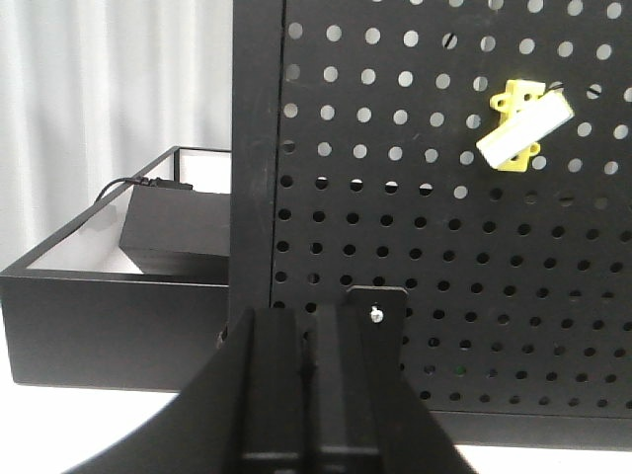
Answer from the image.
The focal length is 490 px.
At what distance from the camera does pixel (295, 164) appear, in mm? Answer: 218
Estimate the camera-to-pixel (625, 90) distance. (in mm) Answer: 207
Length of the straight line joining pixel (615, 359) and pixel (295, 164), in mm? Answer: 192
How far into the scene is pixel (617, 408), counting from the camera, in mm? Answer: 260
